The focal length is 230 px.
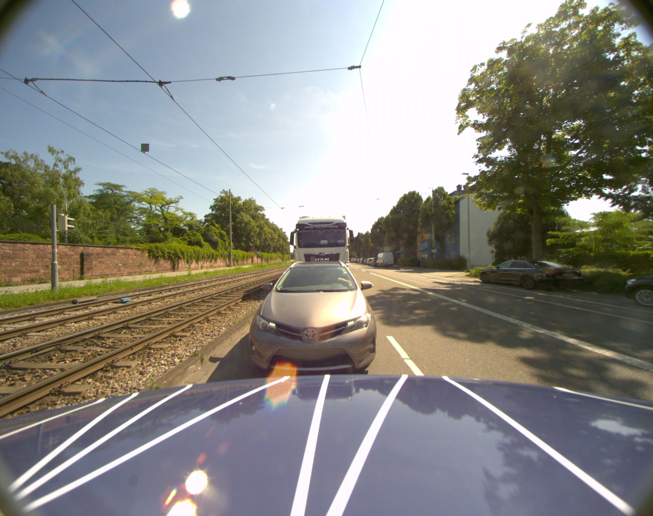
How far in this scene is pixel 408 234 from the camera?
39.8 meters

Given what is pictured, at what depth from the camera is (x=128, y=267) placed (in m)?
16.6

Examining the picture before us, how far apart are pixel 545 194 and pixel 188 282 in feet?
68.9

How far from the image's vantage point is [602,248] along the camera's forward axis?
14.2 meters

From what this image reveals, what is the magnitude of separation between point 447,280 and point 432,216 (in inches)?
631

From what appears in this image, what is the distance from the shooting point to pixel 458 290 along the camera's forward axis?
36.3 feet

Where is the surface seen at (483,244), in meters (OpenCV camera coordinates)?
(20.99, -2.24, 30.86)

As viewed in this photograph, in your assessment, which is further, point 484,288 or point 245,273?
point 245,273

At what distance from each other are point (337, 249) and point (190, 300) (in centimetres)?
631

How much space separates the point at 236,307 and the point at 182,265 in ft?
60.5

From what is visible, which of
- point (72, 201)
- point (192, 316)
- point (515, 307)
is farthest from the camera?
point (72, 201)

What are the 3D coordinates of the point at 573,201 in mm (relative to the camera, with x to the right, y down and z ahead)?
(13393, -3203, 12484)

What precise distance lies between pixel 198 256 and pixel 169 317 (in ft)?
69.3

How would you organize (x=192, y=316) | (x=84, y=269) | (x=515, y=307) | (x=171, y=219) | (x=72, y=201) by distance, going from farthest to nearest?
1. (x=171, y=219)
2. (x=72, y=201)
3. (x=84, y=269)
4. (x=515, y=307)
5. (x=192, y=316)

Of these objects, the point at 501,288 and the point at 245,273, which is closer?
the point at 501,288

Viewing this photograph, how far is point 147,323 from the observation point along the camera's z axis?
594 centimetres

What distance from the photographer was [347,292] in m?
4.53

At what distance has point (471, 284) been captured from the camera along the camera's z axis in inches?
571

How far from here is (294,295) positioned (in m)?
4.95

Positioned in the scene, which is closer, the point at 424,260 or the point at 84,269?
the point at 84,269

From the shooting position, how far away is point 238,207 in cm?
5031

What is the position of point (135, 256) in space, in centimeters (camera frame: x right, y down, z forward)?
(-1441, -31, 1721)

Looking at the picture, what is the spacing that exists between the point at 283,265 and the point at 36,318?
36.5 metres
